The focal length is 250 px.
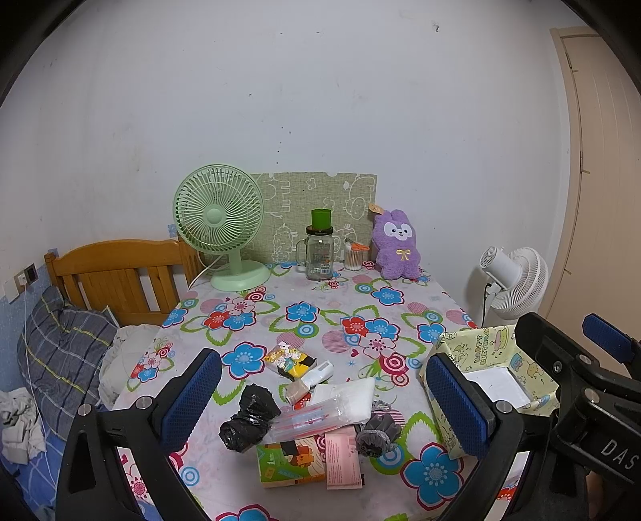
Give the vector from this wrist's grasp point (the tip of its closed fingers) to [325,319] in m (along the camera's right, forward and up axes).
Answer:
(0.005, 0.384, -0.048)

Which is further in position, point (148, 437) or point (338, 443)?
point (338, 443)

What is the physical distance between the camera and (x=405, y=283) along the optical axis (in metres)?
0.669

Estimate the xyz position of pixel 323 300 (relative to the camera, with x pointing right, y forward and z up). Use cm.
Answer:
(0.2, 58.7, -4.9)

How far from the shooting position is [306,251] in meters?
0.650

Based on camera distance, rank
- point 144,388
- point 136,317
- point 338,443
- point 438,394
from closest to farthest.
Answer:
1. point 438,394
2. point 338,443
3. point 144,388
4. point 136,317

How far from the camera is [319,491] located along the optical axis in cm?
20.3

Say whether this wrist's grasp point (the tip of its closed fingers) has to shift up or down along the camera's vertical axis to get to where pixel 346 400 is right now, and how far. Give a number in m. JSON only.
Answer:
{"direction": "down", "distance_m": 0.116}

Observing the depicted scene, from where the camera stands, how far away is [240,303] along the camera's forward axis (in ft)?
1.861

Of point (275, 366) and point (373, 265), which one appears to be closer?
point (275, 366)

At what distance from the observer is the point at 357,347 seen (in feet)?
1.441

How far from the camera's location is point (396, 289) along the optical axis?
636mm

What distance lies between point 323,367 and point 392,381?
11.4 cm

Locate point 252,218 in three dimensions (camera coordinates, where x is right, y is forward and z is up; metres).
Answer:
(-0.160, 0.531, 0.139)

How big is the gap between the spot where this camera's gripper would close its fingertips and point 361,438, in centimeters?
19.3

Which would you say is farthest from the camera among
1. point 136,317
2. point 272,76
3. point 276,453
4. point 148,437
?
point 136,317

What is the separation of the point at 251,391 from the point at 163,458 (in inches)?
10.73

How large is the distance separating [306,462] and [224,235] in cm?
47.3

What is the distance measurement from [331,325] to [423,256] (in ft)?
1.686

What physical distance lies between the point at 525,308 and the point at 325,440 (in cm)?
78.0

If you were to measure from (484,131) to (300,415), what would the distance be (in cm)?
101.4

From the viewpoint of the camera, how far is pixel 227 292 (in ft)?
2.013

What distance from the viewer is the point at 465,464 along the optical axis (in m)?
0.210

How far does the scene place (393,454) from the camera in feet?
0.807

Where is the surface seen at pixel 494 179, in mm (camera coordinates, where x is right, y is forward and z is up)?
(657, 721, 385)

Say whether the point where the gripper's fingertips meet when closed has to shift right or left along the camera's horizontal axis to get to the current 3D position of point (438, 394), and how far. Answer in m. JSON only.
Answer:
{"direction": "right", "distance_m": 0.050}

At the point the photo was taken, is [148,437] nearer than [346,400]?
Yes
